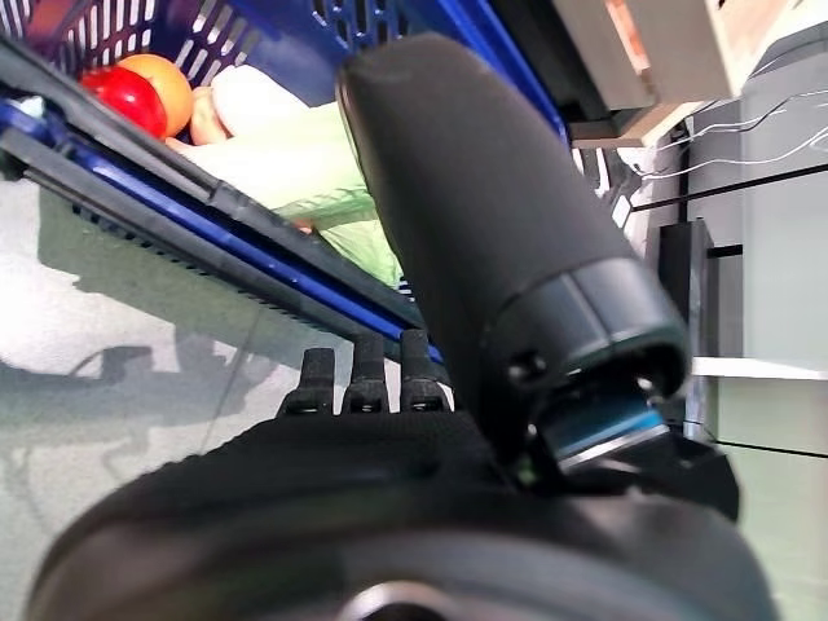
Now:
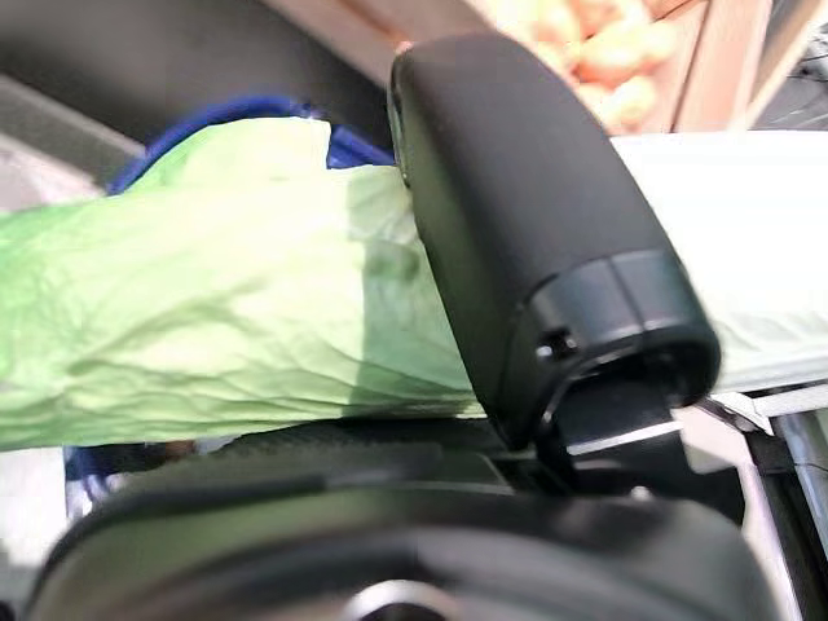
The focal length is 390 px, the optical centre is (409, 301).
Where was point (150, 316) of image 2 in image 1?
out of view
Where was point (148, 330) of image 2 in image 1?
out of view
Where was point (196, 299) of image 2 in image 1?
out of view
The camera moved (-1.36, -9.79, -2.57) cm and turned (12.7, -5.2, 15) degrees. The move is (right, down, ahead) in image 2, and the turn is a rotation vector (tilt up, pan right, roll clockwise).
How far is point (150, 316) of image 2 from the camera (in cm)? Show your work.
Match in image 1: out of view, so can't triangulate
Depth ≈ 9.3 cm
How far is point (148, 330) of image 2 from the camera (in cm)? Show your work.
Match in image 1: out of view, so can't triangulate
Depth ≈ 9.3 cm
